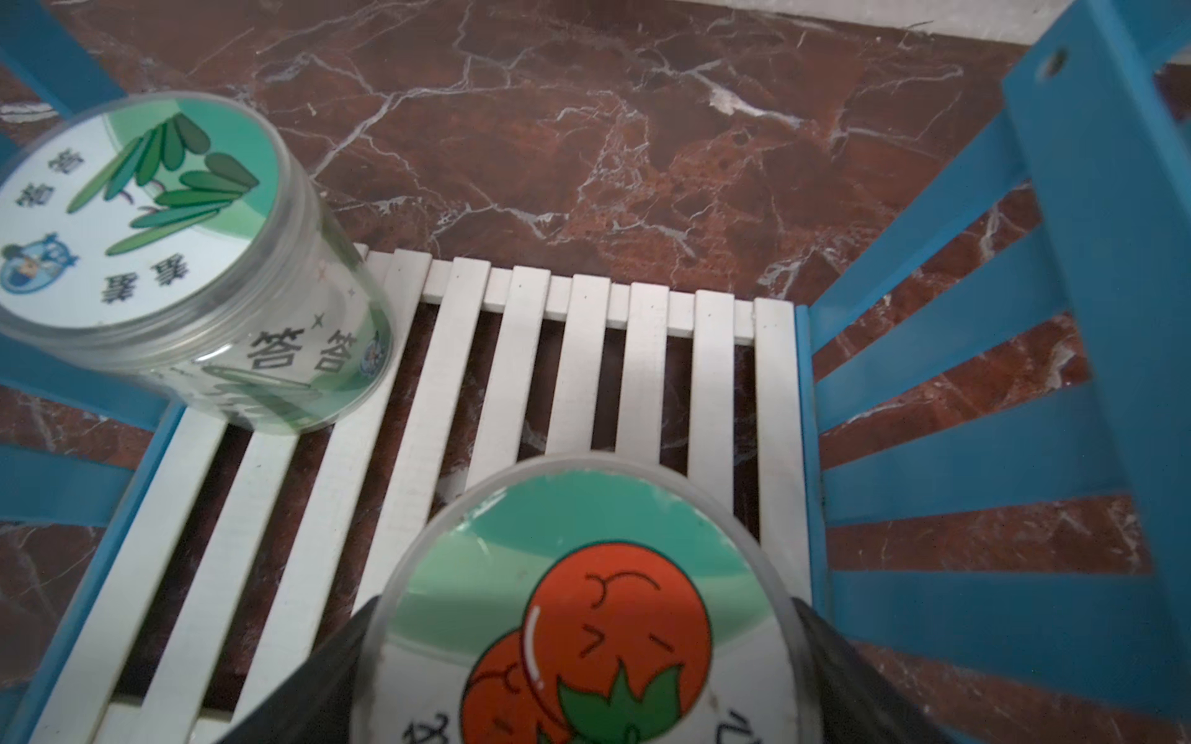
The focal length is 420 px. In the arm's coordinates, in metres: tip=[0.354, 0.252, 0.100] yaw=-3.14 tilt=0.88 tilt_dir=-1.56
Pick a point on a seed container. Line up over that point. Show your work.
Seed container: pixel (579, 579)
Going straight down, the gripper lands at: (584, 614)
Gap right in the image ≈ -0.001 m
Gap up in the image ≈ 0.007 m
Image right, in the arm's axes = (cos(yaw), sin(yaw)) = (cos(-3.14), sin(-3.14)) = (-1.000, -0.002)
Image up, in the arm's axes = (-sin(yaw), cos(yaw)) = (0.002, -1.000)
Move = gap right × image right + gap up × image up = -0.001 × (-1.000, -0.002) + 0.007 × (0.002, -1.000) = (0.001, -0.007) m
New position = tip + move = (0.354, 0.252) + (0.001, -0.007) = (0.355, 0.245) m
Length of the move = √(0.001² + (-0.007)²) = 0.007 m
Lined up before the move (within 0.02 m)? 0.007 < 0.02, so yes
